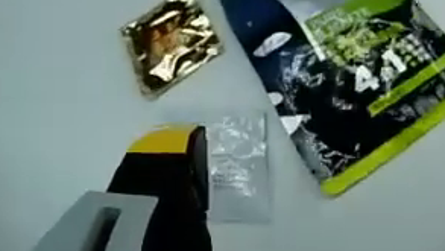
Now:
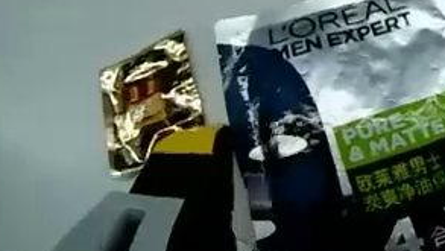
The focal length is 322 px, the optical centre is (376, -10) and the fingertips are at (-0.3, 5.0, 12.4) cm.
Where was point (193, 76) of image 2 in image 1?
[203, 13]
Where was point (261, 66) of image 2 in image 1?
[249, 0]
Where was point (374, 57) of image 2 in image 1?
out of view
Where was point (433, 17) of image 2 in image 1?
out of view
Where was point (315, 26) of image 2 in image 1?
out of view
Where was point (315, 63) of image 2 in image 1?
out of view
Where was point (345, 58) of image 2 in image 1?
out of view
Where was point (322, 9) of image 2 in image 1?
out of view
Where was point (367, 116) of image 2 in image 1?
[322, 11]
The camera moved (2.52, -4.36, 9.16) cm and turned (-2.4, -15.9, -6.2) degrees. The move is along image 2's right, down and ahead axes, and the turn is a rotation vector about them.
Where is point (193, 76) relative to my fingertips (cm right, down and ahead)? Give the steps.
Same point in image 1: (203, 13)
Lens distortion: significant, but it mostly cancels in the depth
Without the rotation = (203, 13) rotated by (2.4, 15.9, 6.2) degrees = (305, -15)
Shift in x = 305 - 193 = 112 px
Pixels from centre = 305 - 376 = -71 px
Depth = (focal length · move right - pixels from centre · move ahead) / shift = (322 · 2.52 - (-71) · 9.16) / 112 = (811.44 - (-650.36)) / 112 = 1461.8 / 112 = 13.1 cm
Right of the camera ≈ -8.7 cm
Down from the camera ≈ 4.0 cm
From the fingertips = (right, down, depth) - fingertips = (-8.7, 4.0, 13.1) - (-0.3, 5.0, 12.4) = (-8.4, -1.0, 0.7) cm
Would closing now pinch that exact spot? no
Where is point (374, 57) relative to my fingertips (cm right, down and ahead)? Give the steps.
Same point in image 1: out of view, so can't triangulate
Depth by eye ≈ 13.3 cm
Right of the camera = (x - centre x) · depth / focal length = (374 - 376) · 13.3 / 322 = -0.1 cm
Down from the camera = (y - centre y) · depth / focal length = (57 - (-10)) · 13.3 / 322 = 2.8 cm
From the fingertips = (right, down, depth) - fingertips = (-0.1, 2.8, 13.3) - (-0.3, 5.0, 12.4) = (0.2, -2.2, 0.9) cm
Would closing now pinch that exact spot? no
